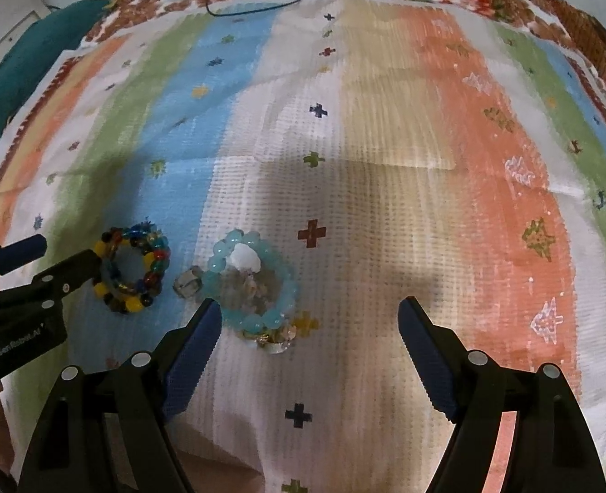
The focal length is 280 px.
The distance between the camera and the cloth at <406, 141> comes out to 202 mm.
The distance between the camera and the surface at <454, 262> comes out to 165 mm.
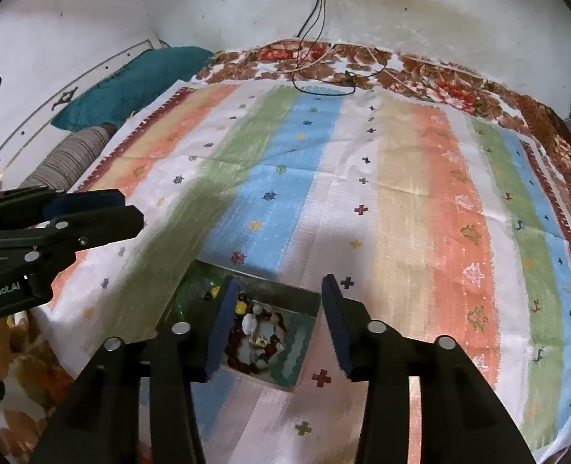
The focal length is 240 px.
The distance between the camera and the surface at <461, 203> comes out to 318 mm.
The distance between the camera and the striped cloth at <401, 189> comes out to 342 mm.
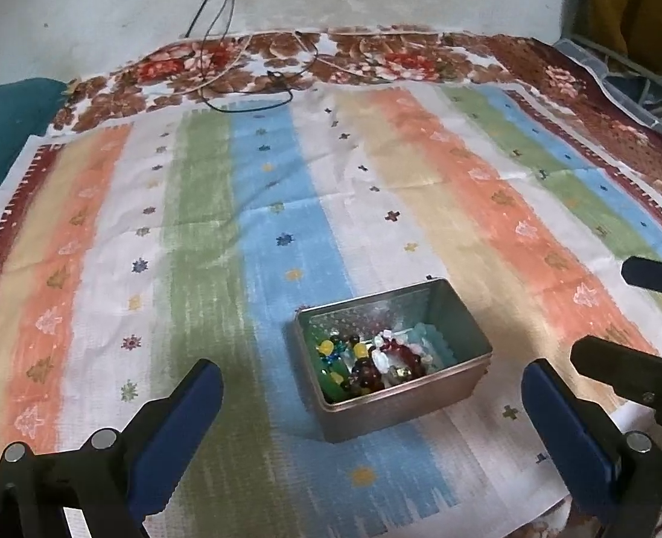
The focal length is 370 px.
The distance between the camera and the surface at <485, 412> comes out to 283 mm.
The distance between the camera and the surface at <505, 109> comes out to 756 mm.
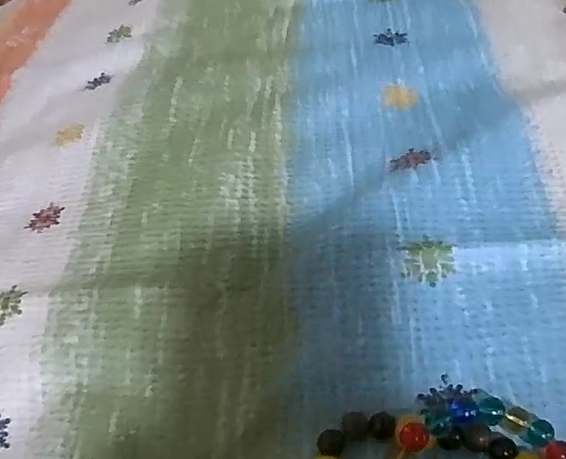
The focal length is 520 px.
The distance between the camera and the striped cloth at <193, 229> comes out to 223 mm.
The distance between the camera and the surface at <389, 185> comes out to 219 mm.
